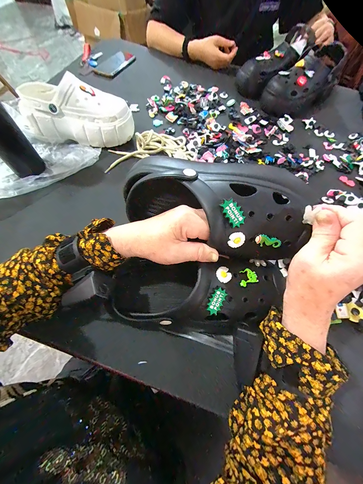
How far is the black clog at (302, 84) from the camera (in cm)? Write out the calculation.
Edges: (261, 108), (346, 52)
True size ~ 29.2 cm
Apparent size = sqrt((346 - 261)**2 + (108 - 52)**2) = 102 px
Focal length ~ 190 px
Depth = focal length * true size / apparent size = 190 * 29.2 / 102 = 54.4 cm
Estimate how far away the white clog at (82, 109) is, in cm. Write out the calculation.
Edges: (18, 104), (132, 116)
True size ~ 26.7 cm
Apparent size = sqrt((132 - 18)**2 + (116 - 104)**2) = 115 px
Depth = focal length * true size / apparent size = 190 * 26.7 / 115 = 44.1 cm
